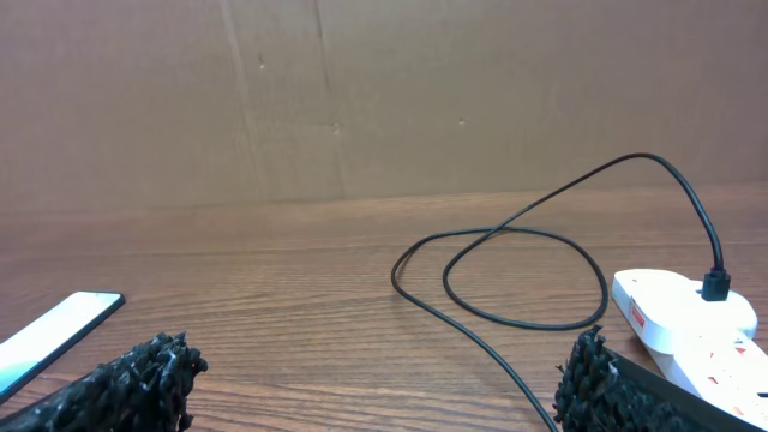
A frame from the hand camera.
The left-right offset of the white adapter at x=694, y=331 with respect to the end effector is 8.5 inches to the right.
The axial distance from the jaws to the white adapter at x=694, y=331 is 5.5 inches.
